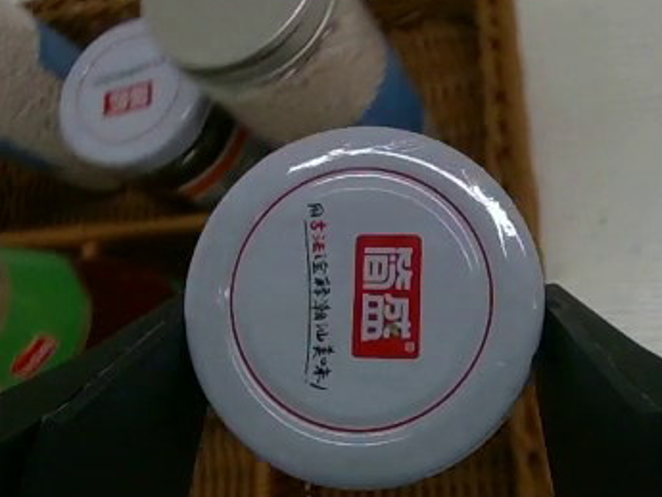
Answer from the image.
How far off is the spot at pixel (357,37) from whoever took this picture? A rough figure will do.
233 mm
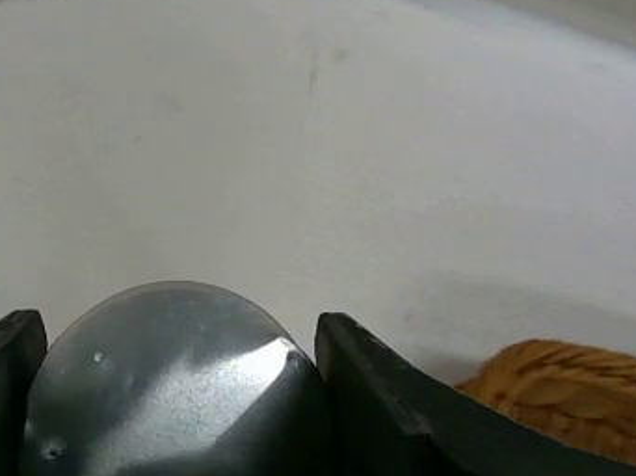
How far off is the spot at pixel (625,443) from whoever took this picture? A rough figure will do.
349 mm
